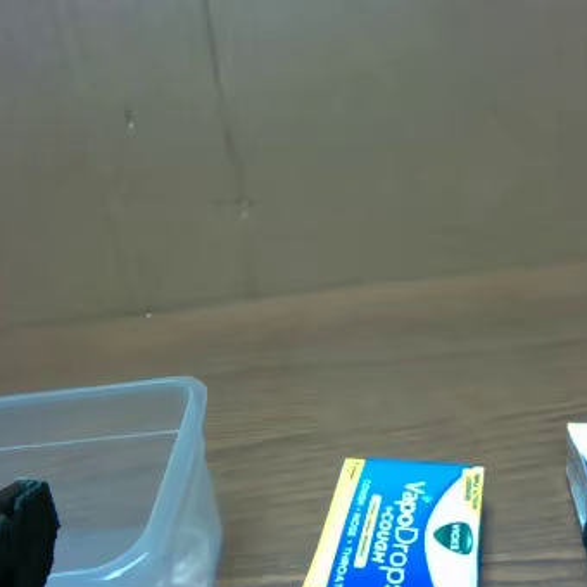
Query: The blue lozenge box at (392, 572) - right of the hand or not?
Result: yes
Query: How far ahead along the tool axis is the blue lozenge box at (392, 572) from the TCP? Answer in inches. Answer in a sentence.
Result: In the gripper's forward direction, the gap from the tips to the blue lozenge box at (392, 572) measures 4.4 in.
